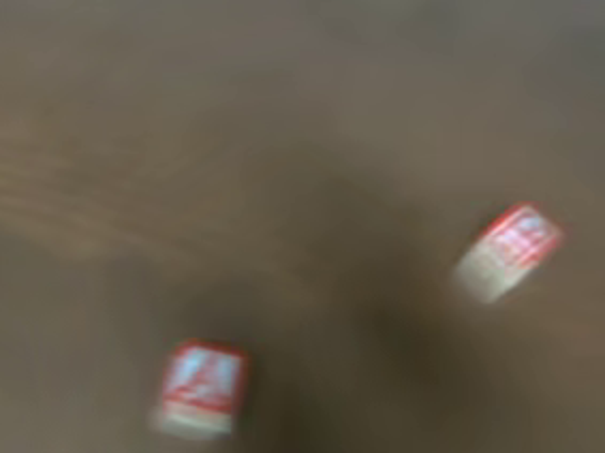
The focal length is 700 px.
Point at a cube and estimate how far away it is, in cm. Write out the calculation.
Location: (520, 240)
Endpoints: (485, 232), (527, 275)
Apparent size = √((527 − 485)² + (275 − 232)²) = 60 px
True size ≈ 3.2 cm
Depth = focal length × true size / apparent size = 700 × 3.2 / 60 = 37.3 cm
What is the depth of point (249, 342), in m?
0.35
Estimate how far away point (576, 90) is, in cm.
47.4
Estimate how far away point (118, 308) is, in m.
0.35
